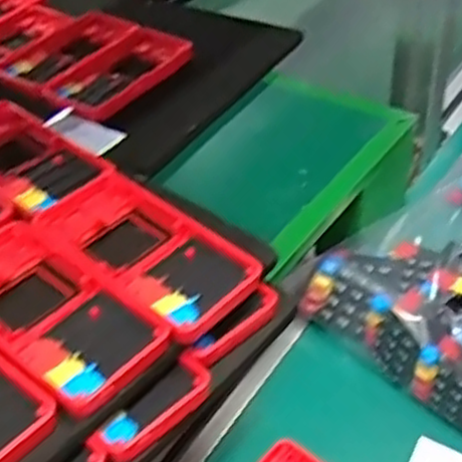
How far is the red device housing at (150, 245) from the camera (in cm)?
41.9
